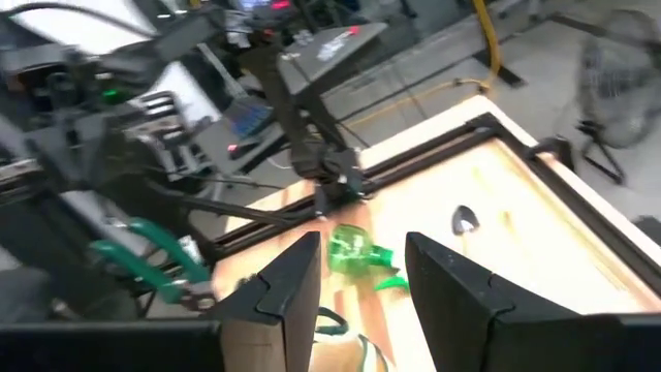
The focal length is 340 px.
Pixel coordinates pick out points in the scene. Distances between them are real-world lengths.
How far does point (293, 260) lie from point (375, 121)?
299.6 centimetres

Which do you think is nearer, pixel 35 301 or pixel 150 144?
pixel 150 144

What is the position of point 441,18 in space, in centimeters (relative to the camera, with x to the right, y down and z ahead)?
(123.6, -196.9, 389.6)

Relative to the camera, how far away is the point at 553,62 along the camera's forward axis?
240.2 cm

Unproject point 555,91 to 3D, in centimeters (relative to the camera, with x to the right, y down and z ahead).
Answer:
(143.1, -61.5, 216.1)

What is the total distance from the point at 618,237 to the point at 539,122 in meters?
1.852

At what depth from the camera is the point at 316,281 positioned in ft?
0.299

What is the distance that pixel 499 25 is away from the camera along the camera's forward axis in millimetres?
3246

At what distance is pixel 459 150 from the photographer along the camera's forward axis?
72.7 cm

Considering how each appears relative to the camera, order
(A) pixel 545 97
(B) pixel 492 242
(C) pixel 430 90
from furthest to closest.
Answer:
(C) pixel 430 90 > (A) pixel 545 97 > (B) pixel 492 242

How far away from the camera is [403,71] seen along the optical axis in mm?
3500

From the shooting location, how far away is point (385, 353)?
1.581 ft

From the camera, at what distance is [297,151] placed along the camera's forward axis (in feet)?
2.261

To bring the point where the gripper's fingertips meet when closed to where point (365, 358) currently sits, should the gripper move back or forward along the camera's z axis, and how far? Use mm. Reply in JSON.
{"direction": "forward", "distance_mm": 250}

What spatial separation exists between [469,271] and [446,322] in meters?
0.013

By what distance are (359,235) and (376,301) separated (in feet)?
0.372

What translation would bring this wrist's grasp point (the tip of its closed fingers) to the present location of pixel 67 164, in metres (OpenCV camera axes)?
(-0.229, -0.035, 0.159)

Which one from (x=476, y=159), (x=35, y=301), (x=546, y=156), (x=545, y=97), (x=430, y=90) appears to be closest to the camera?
(x=546, y=156)

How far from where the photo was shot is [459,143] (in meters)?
0.734

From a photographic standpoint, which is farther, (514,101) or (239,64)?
(514,101)

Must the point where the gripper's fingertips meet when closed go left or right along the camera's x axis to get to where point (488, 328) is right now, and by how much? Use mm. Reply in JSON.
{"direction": "right", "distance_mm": 17}

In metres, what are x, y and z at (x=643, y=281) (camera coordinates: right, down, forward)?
(0.369, 0.116, 0.396)

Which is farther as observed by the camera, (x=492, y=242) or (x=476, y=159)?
(x=476, y=159)

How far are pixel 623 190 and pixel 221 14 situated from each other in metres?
1.735

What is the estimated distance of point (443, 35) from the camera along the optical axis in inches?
146.85

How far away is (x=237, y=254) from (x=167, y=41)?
54.0 cm

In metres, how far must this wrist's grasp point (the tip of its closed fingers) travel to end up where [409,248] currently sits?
0.015
